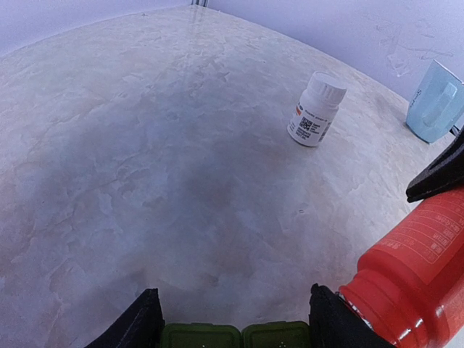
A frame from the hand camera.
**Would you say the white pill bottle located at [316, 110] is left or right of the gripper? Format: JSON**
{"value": "right"}

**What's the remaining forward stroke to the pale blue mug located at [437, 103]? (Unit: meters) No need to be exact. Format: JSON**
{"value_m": 0.21}

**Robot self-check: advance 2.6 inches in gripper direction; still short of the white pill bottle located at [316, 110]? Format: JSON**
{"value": true}

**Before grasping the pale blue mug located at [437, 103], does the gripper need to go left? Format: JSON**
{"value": false}

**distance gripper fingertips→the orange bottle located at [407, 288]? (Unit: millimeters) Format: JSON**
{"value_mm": 64}

